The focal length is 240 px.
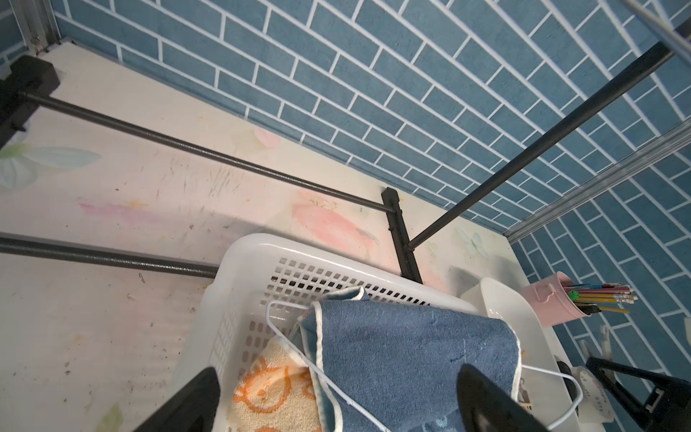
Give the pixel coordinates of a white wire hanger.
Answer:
(323, 376)

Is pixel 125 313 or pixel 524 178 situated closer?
pixel 125 313

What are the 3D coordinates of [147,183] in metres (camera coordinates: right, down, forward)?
(-0.242, -0.057, 0.308)

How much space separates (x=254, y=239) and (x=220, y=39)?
350mm

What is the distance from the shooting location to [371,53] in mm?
417

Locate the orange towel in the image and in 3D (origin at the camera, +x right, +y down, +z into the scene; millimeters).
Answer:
(269,388), at (-59, 128, 212)

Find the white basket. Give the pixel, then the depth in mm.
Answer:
[261,247], 226 mm

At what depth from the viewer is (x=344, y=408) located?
200mm

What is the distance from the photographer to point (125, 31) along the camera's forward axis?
14.44 inches

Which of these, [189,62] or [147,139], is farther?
[189,62]

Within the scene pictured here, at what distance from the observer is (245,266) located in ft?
0.733

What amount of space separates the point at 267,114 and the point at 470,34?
1.253ft

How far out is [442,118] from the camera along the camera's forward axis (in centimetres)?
51.8

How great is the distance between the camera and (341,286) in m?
0.283

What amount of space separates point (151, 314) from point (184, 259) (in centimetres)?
6.3

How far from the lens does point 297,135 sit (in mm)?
524

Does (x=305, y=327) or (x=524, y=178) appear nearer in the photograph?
(x=305, y=327)

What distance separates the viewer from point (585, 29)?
16.01 inches

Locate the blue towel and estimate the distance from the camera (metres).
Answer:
(403, 347), 0.258 metres

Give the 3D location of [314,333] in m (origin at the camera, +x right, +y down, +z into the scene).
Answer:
(-0.024, 0.095, 0.242)

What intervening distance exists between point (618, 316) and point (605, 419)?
0.771ft
